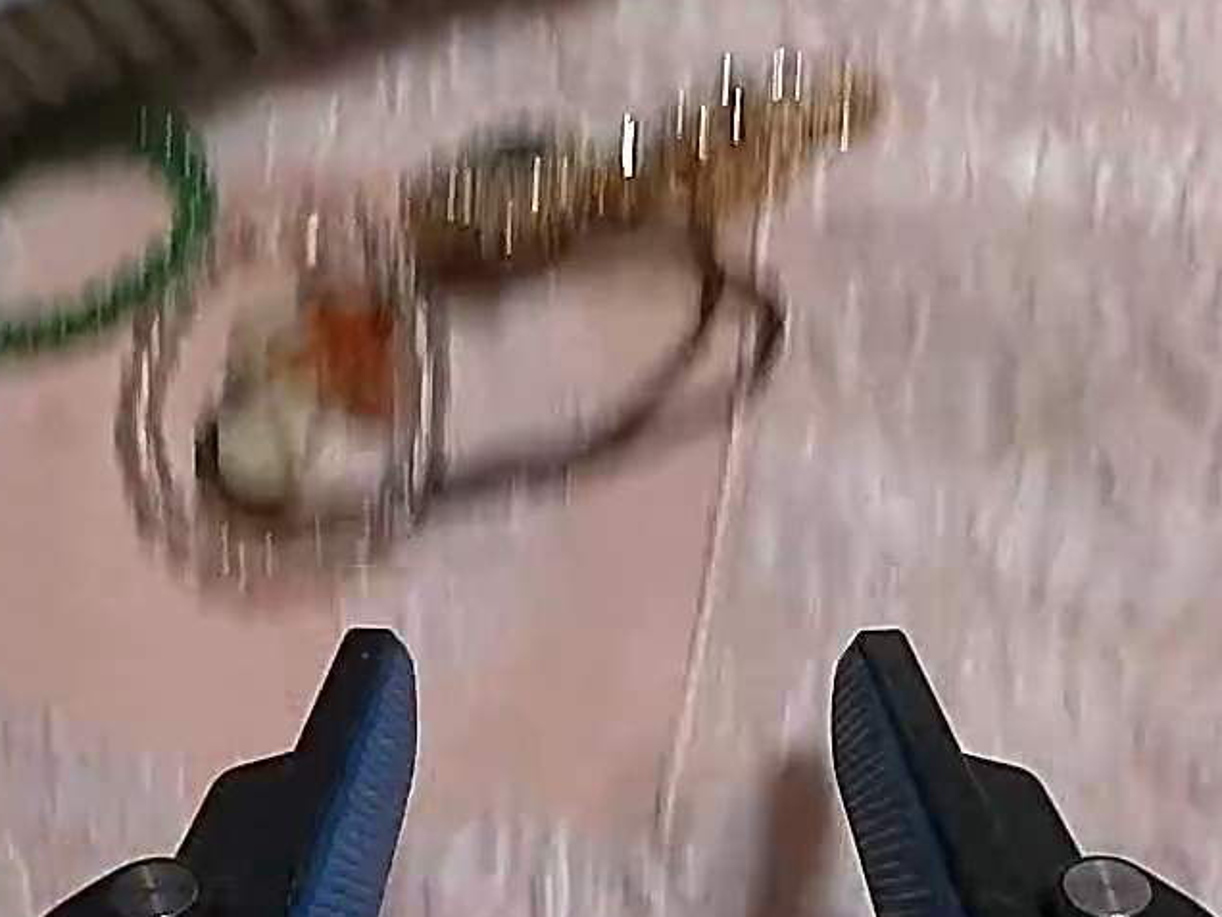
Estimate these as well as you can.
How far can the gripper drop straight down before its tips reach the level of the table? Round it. 2 cm
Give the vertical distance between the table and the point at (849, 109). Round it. 0 cm
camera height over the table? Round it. 15 cm
